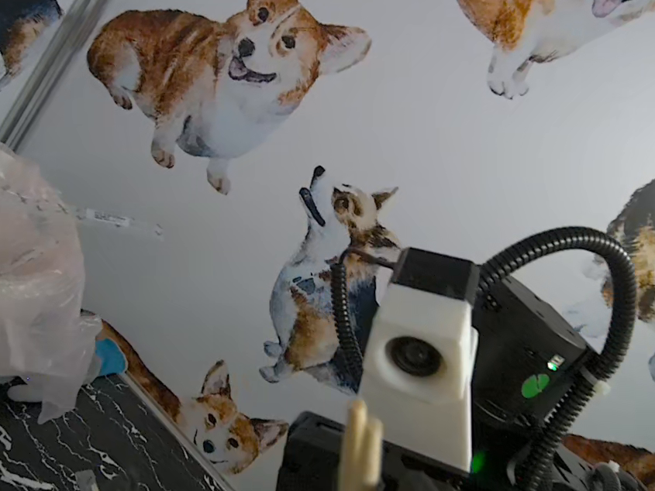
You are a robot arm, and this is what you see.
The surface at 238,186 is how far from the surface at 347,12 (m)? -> 0.275 metres
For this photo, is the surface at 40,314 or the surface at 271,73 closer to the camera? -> the surface at 40,314
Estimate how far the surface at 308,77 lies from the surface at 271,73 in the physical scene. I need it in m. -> 0.054 metres
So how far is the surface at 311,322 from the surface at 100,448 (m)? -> 0.316 metres
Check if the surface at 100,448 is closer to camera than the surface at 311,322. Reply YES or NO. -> YES
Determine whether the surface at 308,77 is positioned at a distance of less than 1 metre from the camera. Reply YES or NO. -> YES
